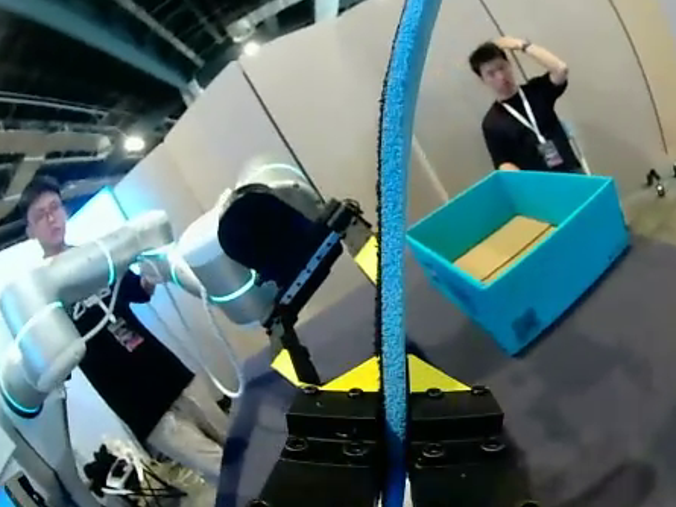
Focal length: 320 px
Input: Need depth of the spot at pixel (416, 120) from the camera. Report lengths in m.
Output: 1.709 metres
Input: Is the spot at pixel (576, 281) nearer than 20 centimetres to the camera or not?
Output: Nope
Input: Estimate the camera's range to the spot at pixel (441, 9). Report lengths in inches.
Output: 54.3 inches
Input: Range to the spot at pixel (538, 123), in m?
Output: 1.241 metres
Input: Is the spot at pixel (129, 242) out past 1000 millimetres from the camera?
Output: Nope
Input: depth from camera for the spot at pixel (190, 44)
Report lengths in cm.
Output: 446.7 centimetres
